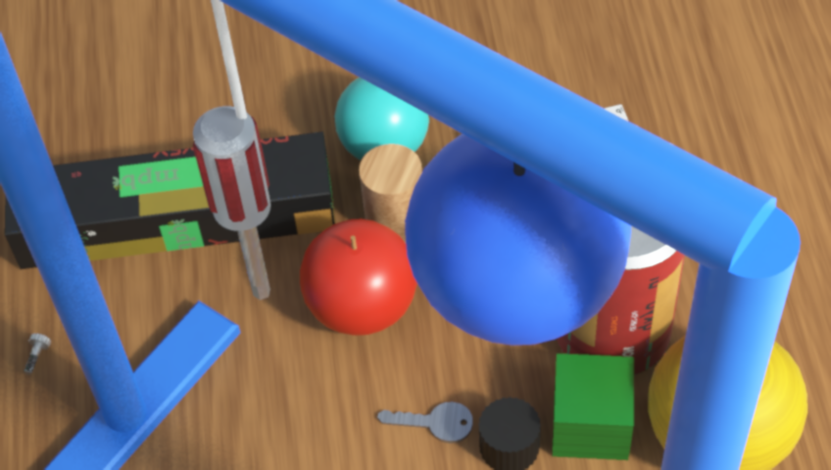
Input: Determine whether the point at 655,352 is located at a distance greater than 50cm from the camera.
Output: yes
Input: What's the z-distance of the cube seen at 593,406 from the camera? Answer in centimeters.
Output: The cube seen at 593,406 sits about 86.0cm away.
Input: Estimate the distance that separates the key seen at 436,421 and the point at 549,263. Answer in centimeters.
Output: ~46.0cm
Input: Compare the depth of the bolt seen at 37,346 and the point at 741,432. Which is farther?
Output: The bolt seen at 37,346 is more distant.
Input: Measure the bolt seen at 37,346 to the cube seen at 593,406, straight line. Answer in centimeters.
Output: 32.0cm
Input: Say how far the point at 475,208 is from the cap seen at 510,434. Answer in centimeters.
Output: ~43.2cm
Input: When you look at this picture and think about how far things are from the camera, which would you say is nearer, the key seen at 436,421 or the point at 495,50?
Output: It looks like the key seen at 436,421 is nearer.
